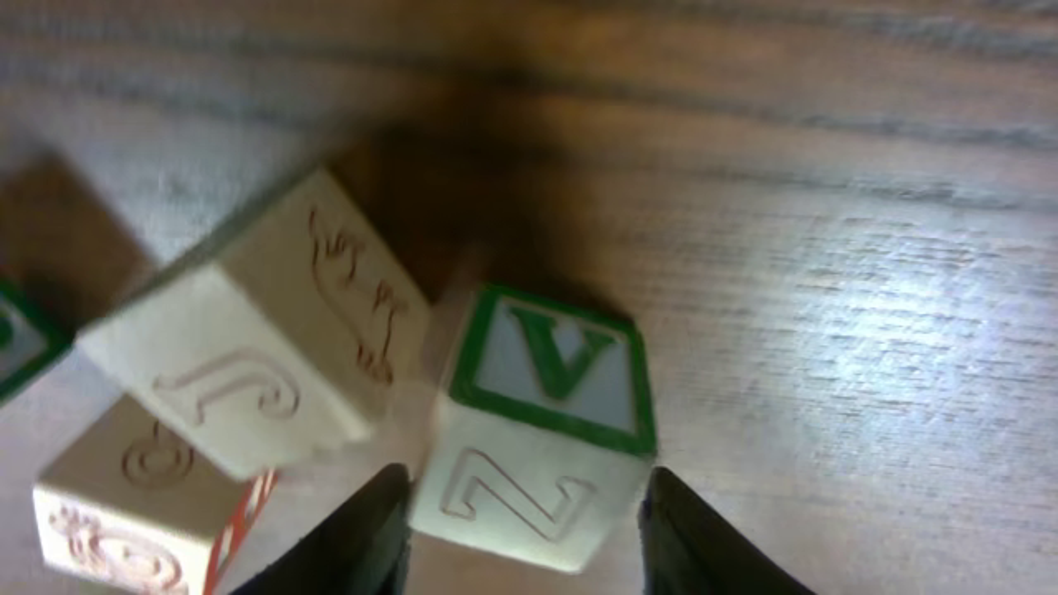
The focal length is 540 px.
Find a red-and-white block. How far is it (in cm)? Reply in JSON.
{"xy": [144, 514], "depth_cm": 9.1}
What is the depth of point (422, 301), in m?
0.09
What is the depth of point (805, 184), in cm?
7.8
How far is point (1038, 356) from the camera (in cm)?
8.9
